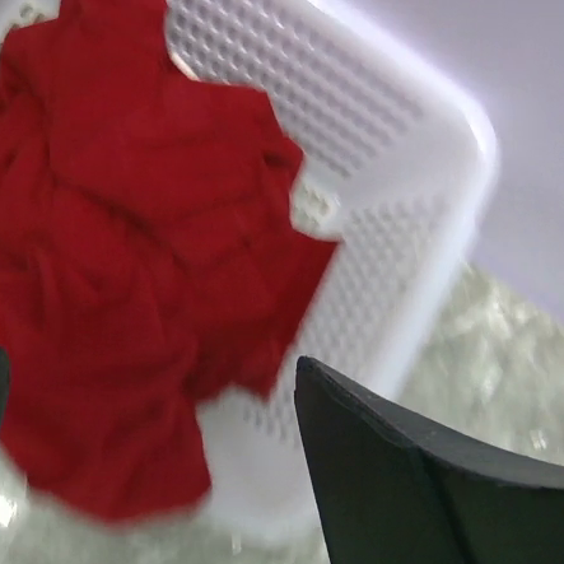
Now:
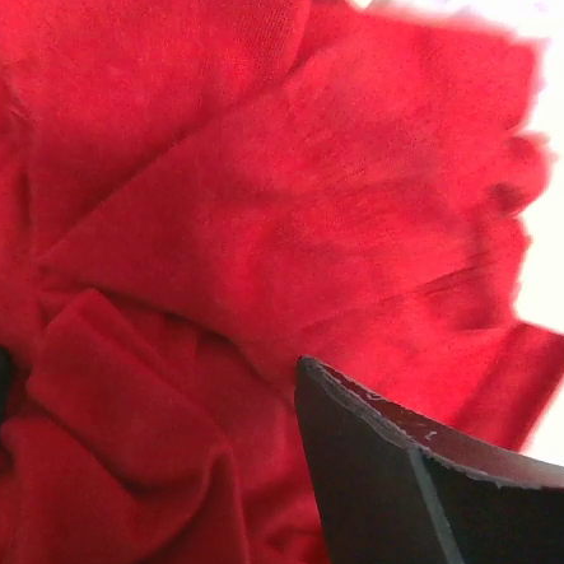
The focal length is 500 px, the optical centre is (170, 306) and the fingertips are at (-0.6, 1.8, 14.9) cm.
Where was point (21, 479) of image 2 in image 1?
[41, 271]
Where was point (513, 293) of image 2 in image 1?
[289, 212]
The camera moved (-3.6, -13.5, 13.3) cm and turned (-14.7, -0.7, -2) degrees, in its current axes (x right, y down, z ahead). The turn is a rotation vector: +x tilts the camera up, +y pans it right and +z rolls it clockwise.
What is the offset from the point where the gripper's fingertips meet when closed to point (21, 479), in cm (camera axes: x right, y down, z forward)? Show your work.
In image 1: (41, 271)
Lens distortion: small
With the camera's turn undone = (41, 271) rotated by (14.7, 0.7, 2) degrees = (44, 132)
Parallax in y = 132 - 479 = -347 px
Pixels from centre = 132 - 306 = -174 px
Depth = (focal length * move down - pixels from centre * move ahead) / parallax = (500 * (-13.5) - (-174) * 13.3) / (-347) = (-6750 - (-2314.2)) / (-347) = -4435.8 / (-347) = 12.8 cm
Right of the camera = (x - centre x) * depth / focal length = (21 - 170) * 12.8 / 500 = -3.8 cm
Down from the camera = (y - centre y) * depth / focal length = (479 - 306) * 12.8 / 500 = 4.4 cm
Offset = (right, down, depth) - fingertips = (-3.8, 4.4, 12.8) - (-0.6, 1.8, 14.9) = (-3.2, 2.6, -2.1) cm
Between the fingers? maybe
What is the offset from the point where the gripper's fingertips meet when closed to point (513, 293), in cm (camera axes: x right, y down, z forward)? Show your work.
In image 1: (289, 212)
Lens distortion: small
With the camera's turn undone = (289, 212) rotated by (14.7, 0.7, 2) degrees = (312, 74)
Parallax in y = 74 - 293 = -219 px
Pixels from centre = 74 - 306 = -232 px
Depth = (focal length * move down - pixels from centre * move ahead) / parallax = (500 * (-13.5) - (-232) * 13.3) / (-219) = (-6750 - (-3085.6)) / (-219) = -3664.4 / (-219) = 16.7 cm
Right of the camera = (x - centre x) * depth / focal length = (513 - 170) * 16.7 / 500 = 11.5 cm
Down from the camera = (y - centre y) * depth / focal length = (293 - 306) * 16.7 / 500 = -0.4 cm
Offset = (right, down, depth) - fingertips = (11.5, -0.4, 16.7) - (-0.6, 1.8, 14.9) = (12.1, -2.2, 1.8) cm
Between the fingers? no
